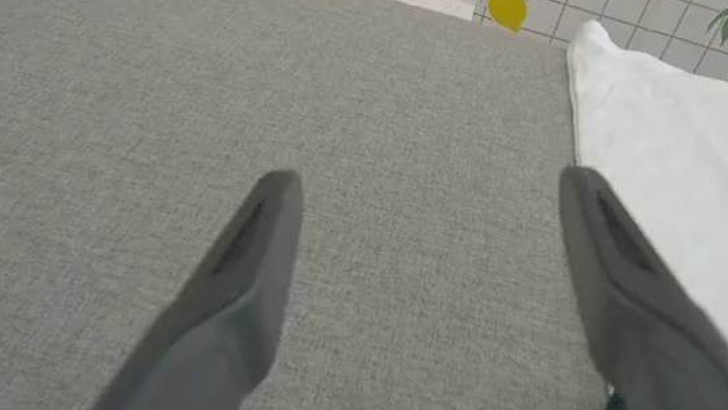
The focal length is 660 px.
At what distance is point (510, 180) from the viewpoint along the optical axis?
0.887 feet

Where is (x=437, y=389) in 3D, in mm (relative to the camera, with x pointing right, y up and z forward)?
(21, -53, 196)

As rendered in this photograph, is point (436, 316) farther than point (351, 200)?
No

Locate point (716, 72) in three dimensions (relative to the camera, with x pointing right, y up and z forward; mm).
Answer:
(481, 181, 865)

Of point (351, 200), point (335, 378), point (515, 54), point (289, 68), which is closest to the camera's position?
point (335, 378)

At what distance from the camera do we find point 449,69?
332 mm

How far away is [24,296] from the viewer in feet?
0.653

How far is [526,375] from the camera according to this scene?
20.3 cm

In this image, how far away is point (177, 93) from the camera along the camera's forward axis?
280 millimetres

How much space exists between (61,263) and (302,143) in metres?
0.099

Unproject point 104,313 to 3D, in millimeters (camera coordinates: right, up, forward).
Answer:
(-74, -31, 199)

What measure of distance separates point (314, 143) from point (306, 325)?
0.290 feet

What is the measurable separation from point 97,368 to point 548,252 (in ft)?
0.496

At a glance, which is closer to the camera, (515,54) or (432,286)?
(432,286)

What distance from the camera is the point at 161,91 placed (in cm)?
27.9

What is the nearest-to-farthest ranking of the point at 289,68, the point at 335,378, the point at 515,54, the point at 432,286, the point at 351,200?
1. the point at 335,378
2. the point at 432,286
3. the point at 351,200
4. the point at 289,68
5. the point at 515,54

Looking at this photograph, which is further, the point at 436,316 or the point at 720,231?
the point at 720,231

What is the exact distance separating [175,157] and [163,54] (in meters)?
0.073

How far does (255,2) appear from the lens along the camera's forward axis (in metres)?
0.356

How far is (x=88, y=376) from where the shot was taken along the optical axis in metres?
0.185

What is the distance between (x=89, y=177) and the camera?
237 mm

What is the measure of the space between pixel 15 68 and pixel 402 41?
18.1 centimetres

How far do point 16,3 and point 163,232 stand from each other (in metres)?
0.173
